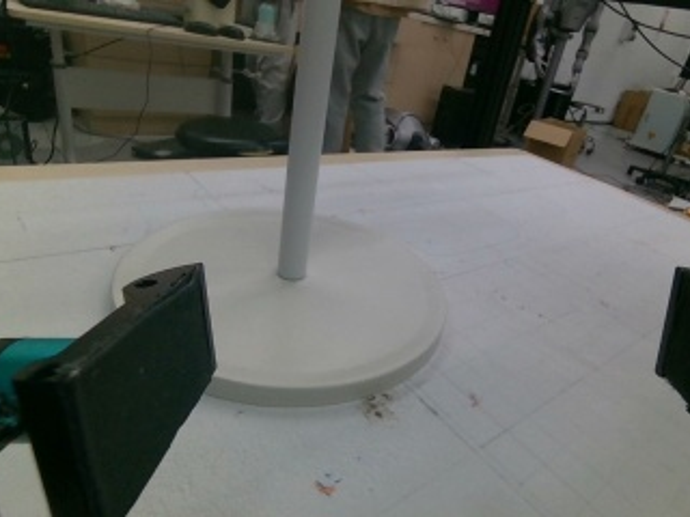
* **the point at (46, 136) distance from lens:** 190.5 centimetres.
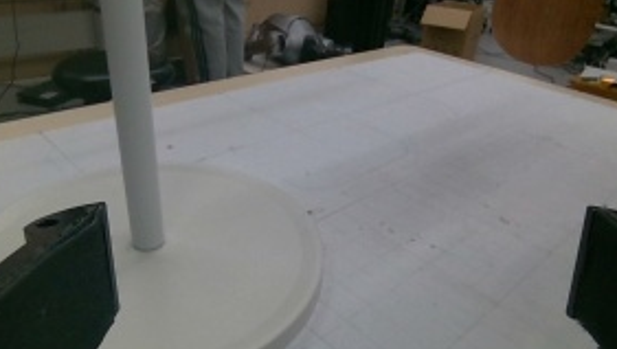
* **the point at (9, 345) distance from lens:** 5.9 centimetres.
